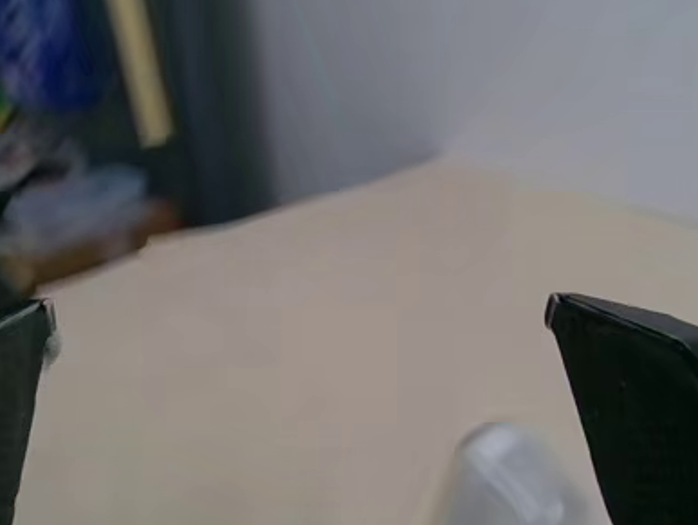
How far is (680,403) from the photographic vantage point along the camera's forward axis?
0.076 m

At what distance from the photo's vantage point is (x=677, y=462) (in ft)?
0.251

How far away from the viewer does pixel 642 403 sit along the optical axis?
83 millimetres

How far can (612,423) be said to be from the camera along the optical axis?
0.298 feet

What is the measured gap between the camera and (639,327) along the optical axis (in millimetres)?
85
